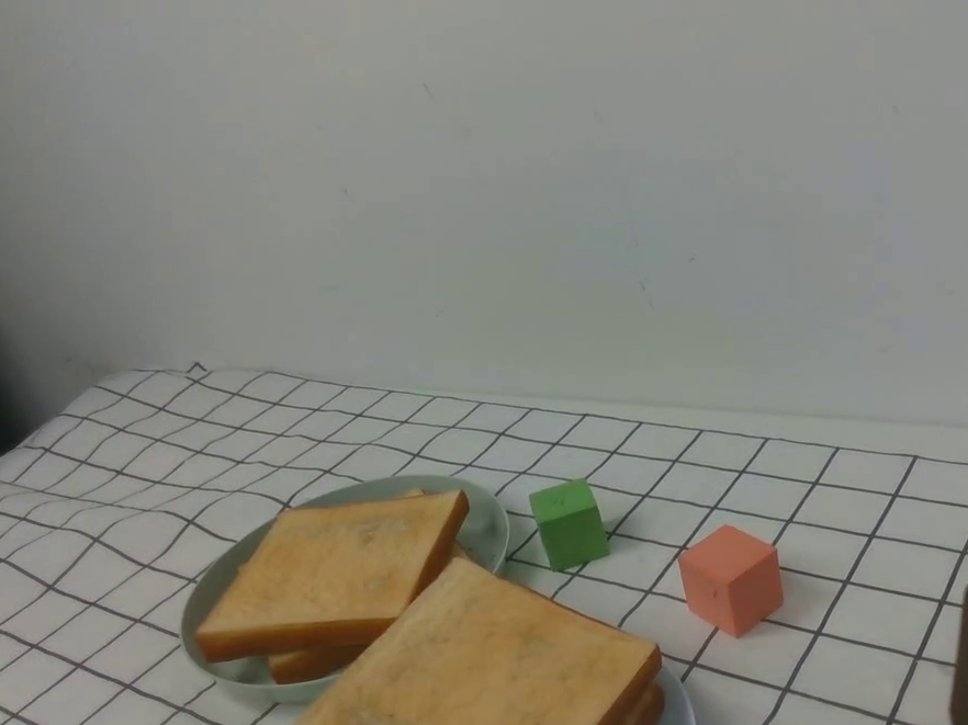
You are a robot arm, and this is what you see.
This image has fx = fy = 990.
Operator: Suppose this photo were printed on window glass so it reads correctly from indoors. Seen from outdoors, is the green cube at pixel (564, 506) to the right or left of the pink block at pixel (730, 574)?
Robot: Right
Operator: Sweeping a sheet leftward across the whole view, which ends up covered last: the green cube at pixel (564, 506) or the pink block at pixel (730, 574)?
Robot: The green cube
